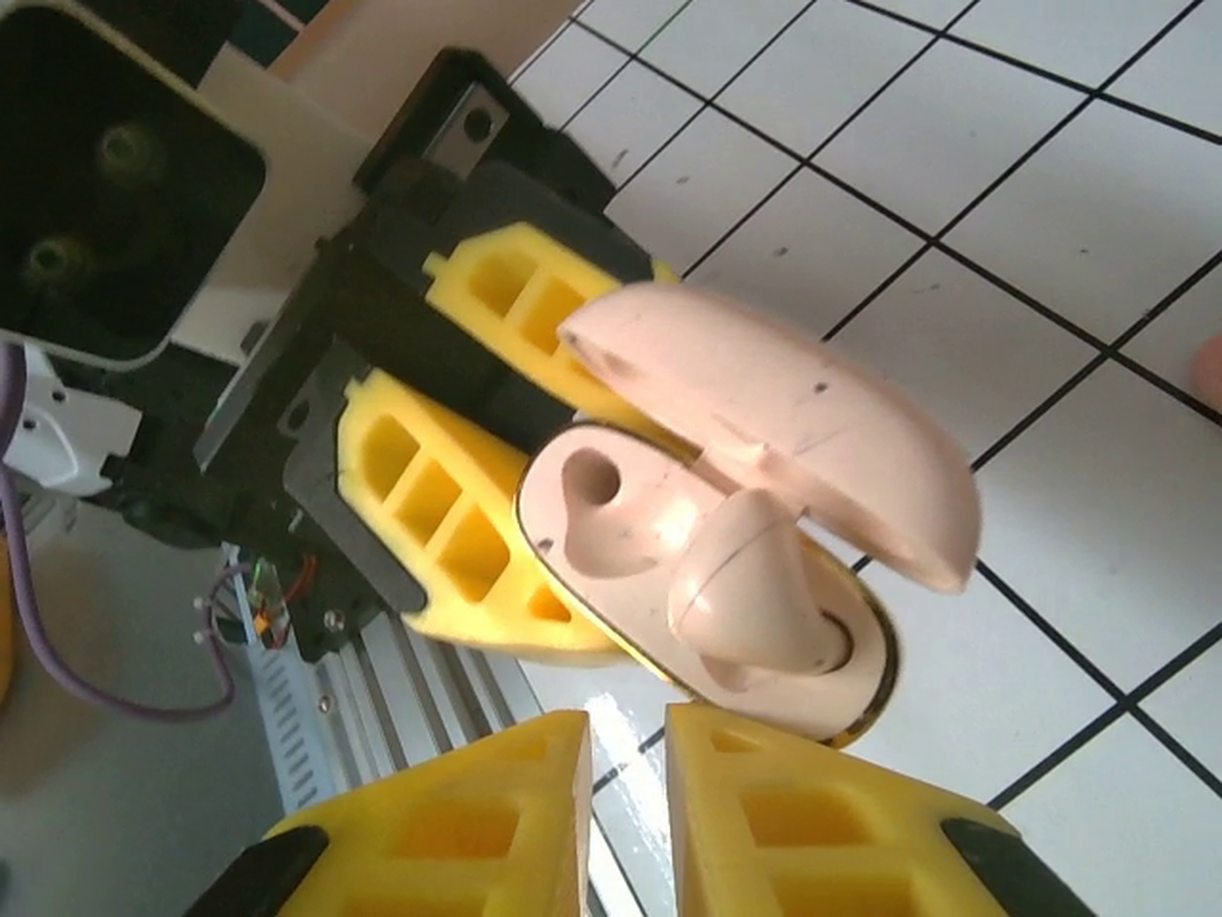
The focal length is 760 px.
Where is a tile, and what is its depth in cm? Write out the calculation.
Pixel: (961, 115)
Edges: (874, 198), (1013, 67)
Span in the image = √((1013 − 874)² + (198 − 67)²) = 191 px
Real span ≈ 9.5 cm
Distance = focal length × real span / span in the image = 760 × 9.5 / 191 = 37.8 cm
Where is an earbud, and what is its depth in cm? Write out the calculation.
Pixel: (739, 602)
Edges: (707, 517), (776, 668)
Span in the image = √((776 − 707)² + (668 − 517)²) = 166 px
Real span ≈ 1.8 cm
Distance = focal length × real span / span in the image = 760 × 1.8 / 166 = 8.2 cm
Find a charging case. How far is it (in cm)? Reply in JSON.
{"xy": [684, 554], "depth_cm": 8.6}
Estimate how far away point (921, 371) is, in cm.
34.7
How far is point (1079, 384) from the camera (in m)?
0.310
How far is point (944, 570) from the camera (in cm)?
7.1
